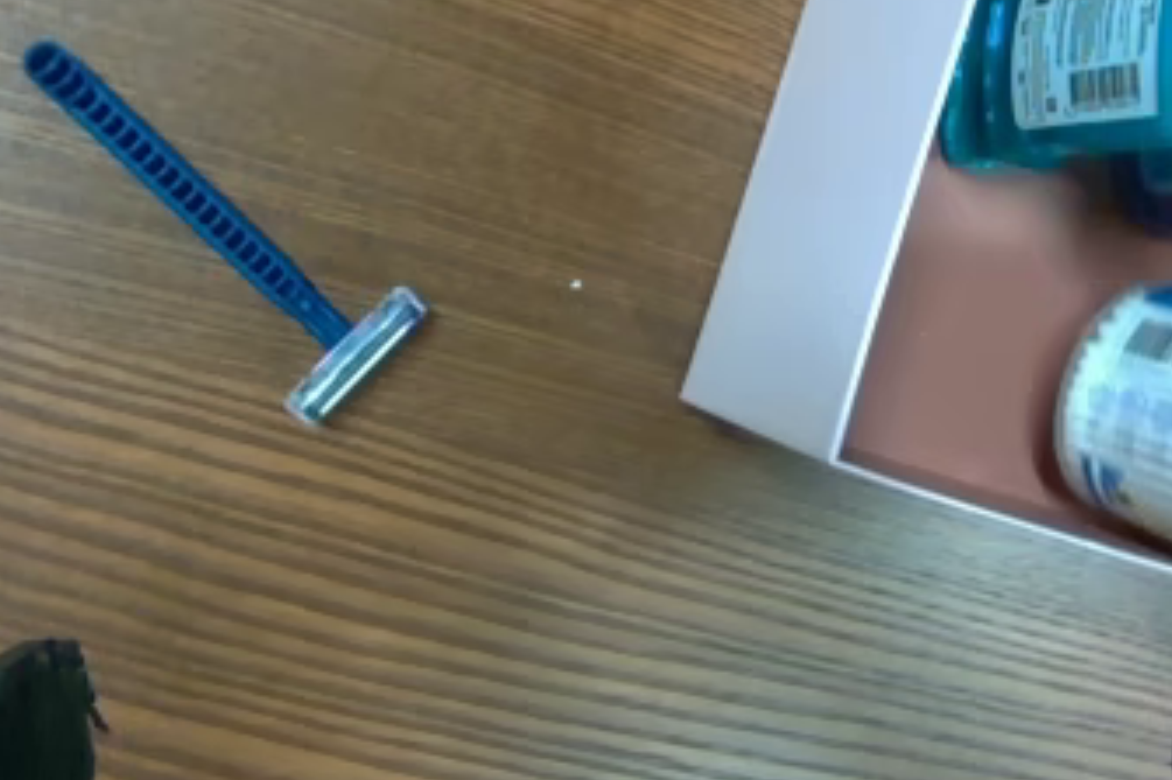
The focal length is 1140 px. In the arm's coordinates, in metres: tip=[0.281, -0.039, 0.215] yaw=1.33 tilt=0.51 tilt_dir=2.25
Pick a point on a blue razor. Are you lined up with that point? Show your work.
Blue razor: pixel (355, 344)
Where the gripper would land: (370, 379)
Offset right in the image: about -0.003 m
Offset up in the image: about 0.009 m
Image right, in the arm's axes = (cos(yaw), sin(yaw)) = (cos(1.33), sin(1.33)) = (0.238, 0.971)
Image up, in the arm's axes = (-sin(yaw), cos(yaw)) = (-0.971, 0.238)
Move = offset right * image right + offset up * image up = -0.003 * (0.238, 0.971) + 0.009 * (-0.971, 0.238) = (-0.009, -0.001) m
Target = tip + move = (0.281, -0.039) + (-0.009, -0.001) = (0.272, -0.040) m
Distance to move = sqrt((-0.009)^2 + (-0.001)^2) = 0.009 m
Lined up (within 0.02 m)? 0.009 < 0.02, so yes
